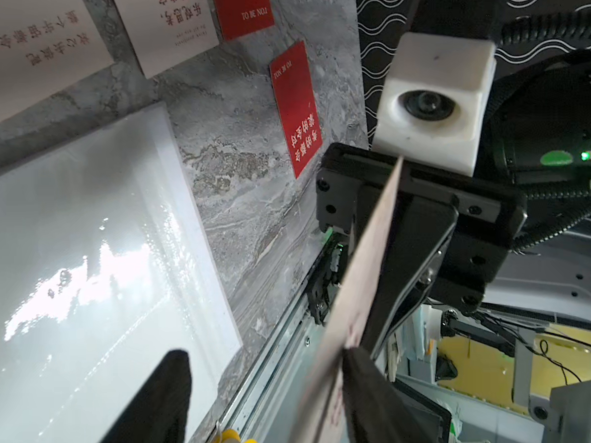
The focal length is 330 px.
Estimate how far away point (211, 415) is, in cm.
30.3
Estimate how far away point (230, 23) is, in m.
0.311
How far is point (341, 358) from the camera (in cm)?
9.6
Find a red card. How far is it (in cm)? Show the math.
Location: (292, 67)
Edge pixels: (286, 51), (308, 162)
Size in the image = sqrt((308 - 286)^2 + (162 - 51)^2) = 113 px
Actual size ≈ 13.7 cm
Depth = focal length * actual size / size in the image = 330 * 13.7 / 113 = 40.0 cm
